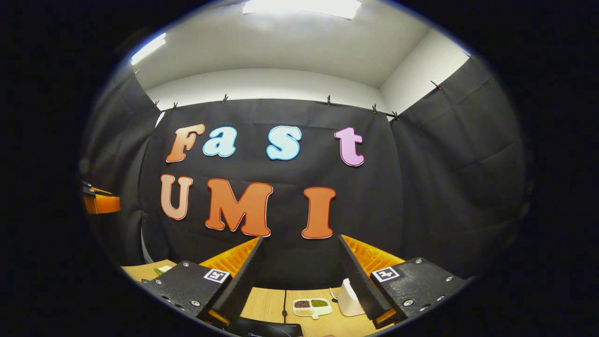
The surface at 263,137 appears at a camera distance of 0.702 meters.
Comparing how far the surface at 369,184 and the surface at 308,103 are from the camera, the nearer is the surface at 369,184.
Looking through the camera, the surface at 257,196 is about 0.623 meters away.
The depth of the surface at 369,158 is 0.709 meters.
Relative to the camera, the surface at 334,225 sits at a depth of 0.622 meters.
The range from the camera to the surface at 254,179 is 0.638 meters.
